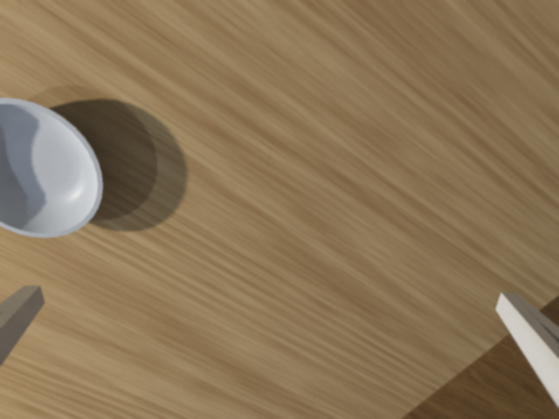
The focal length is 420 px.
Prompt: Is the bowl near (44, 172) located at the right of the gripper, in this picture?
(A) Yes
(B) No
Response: (B)

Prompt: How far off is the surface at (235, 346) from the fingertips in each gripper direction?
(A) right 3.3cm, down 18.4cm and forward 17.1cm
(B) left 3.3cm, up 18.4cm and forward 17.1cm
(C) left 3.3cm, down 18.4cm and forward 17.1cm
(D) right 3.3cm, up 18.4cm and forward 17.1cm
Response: (C)

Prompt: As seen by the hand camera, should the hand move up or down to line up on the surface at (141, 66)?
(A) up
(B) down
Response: (A)

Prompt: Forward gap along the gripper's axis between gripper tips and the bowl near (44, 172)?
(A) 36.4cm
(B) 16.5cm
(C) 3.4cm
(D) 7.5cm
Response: (B)

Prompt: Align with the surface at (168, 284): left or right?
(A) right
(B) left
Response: (B)

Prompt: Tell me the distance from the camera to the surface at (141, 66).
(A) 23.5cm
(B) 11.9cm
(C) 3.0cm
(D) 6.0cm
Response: (A)

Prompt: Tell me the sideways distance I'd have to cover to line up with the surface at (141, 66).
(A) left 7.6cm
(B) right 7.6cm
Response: (A)

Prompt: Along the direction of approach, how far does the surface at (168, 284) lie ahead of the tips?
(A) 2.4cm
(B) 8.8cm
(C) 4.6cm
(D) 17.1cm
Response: (D)

